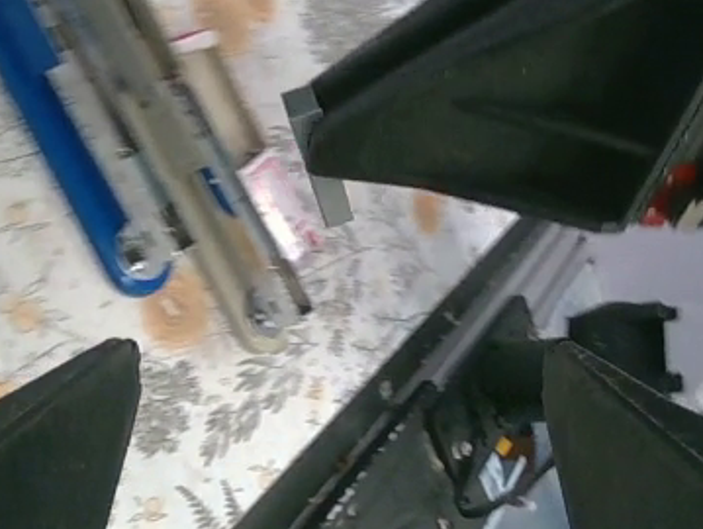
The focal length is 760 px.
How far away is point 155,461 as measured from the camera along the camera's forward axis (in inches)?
13.59

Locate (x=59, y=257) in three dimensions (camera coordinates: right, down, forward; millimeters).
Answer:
(-124, -3, 323)

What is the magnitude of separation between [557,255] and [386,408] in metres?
0.348

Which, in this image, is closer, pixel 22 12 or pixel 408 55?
pixel 408 55

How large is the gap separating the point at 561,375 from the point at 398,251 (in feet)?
1.324

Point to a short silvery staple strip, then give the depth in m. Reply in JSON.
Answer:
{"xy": [333, 202], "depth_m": 0.184}

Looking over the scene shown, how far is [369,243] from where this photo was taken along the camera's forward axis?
51.3 cm

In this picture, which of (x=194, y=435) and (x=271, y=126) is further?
(x=271, y=126)

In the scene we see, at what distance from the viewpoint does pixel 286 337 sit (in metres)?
0.427

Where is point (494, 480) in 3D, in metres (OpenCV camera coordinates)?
(0.107, 0.162, 0.573)

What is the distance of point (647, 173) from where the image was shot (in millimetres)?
173

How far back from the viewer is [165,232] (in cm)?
33.2

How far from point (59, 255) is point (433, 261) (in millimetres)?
316

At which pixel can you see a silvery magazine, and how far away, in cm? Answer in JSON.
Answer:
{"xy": [145, 106], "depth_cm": 34.8}

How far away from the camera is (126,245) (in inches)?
13.44

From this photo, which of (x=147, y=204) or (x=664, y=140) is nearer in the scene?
(x=664, y=140)

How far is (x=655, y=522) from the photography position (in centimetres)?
9.5

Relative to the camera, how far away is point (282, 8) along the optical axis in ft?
1.576

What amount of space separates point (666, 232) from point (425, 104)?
71.8 centimetres
